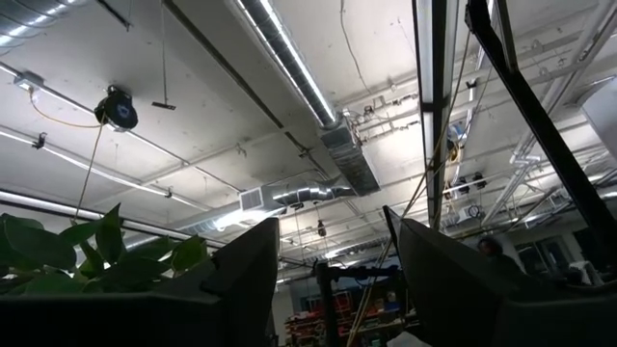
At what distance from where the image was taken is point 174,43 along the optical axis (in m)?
2.10

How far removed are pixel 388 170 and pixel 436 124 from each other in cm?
177.4

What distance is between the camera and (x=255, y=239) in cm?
8.6

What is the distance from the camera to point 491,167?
174.87 inches

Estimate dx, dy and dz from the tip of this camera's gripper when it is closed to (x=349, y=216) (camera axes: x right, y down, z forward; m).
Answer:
(0.632, 0.652, 5.132)

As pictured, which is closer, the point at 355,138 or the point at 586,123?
the point at 355,138

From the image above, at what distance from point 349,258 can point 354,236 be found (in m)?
0.53

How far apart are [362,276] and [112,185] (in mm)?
3214

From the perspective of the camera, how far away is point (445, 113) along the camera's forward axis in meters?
2.13

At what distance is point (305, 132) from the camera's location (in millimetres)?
3222

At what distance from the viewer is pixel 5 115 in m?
2.37

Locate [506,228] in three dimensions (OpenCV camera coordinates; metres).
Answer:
(3.360, 0.904, 5.321)

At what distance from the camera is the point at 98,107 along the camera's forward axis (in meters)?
2.31

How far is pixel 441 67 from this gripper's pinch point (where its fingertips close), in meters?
1.91

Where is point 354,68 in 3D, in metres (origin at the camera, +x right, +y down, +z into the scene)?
(0.352, -0.876, 2.542)

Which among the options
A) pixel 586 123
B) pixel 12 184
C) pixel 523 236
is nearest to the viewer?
pixel 12 184

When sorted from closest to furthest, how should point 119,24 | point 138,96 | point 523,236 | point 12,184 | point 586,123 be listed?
point 119,24 → point 138,96 → point 12,184 → point 586,123 → point 523,236

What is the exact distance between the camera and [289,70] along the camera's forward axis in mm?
2042

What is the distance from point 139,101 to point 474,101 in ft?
10.09

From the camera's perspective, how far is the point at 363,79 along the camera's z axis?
2.67 meters

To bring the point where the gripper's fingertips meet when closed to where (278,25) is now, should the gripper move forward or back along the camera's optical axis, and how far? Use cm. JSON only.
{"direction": "forward", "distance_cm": 162.4}

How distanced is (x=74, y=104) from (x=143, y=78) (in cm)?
61.6

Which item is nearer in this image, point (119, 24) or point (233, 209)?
point (119, 24)

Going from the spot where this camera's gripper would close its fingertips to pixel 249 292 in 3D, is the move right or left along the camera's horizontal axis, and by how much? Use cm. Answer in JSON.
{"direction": "left", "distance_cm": 2.4}

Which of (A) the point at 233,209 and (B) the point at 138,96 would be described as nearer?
(B) the point at 138,96

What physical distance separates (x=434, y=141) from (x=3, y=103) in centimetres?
325.7

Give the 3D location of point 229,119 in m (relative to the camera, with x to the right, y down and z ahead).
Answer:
(-0.744, -0.525, 2.859)
